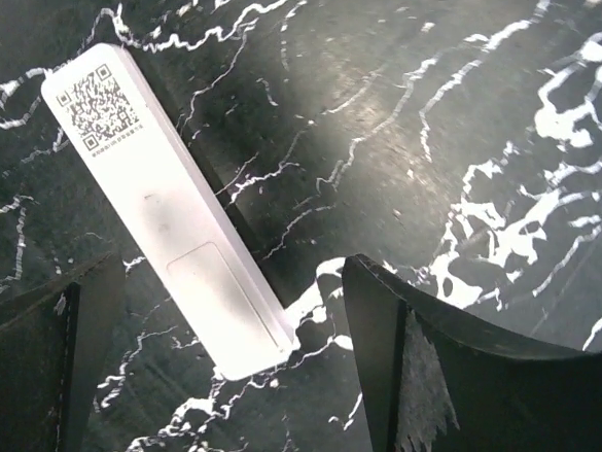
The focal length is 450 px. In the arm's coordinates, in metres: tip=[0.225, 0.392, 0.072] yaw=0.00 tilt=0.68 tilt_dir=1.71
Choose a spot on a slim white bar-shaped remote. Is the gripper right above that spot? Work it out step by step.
Slim white bar-shaped remote: pixel (97, 92)
Where the gripper would land: (247, 224)
Gap right in the picture ≈ -0.056 m
Gap up in the picture ≈ 0.057 m
Picture right, in the arm's axes = (cos(yaw), sin(yaw)) = (cos(0.00), sin(0.00)) = (1.000, 0.000)
Picture up, in the arm's axes = (-sin(yaw), cos(yaw)) = (0.000, 1.000)
Move = gap right × picture right + gap up × picture up = -0.056 × (1.000, 0.000) + 0.057 × (0.000, 1.000) = (-0.056, 0.057) m
Goal = tip + move = (0.225, 0.392) + (-0.056, 0.057) = (0.169, 0.449) m
Distance to move = √((-0.056)² + 0.057²) = 0.080 m
Lined up (within 0.02 m)? 0.080 ≥ 0.02, so no
